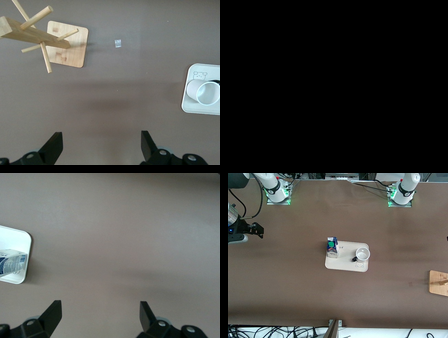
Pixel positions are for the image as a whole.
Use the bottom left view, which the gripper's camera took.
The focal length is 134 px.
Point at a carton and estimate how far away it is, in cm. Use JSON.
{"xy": [12, 263], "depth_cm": 48.0}
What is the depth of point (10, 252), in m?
0.494
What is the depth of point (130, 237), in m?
0.537
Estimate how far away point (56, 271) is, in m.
0.551
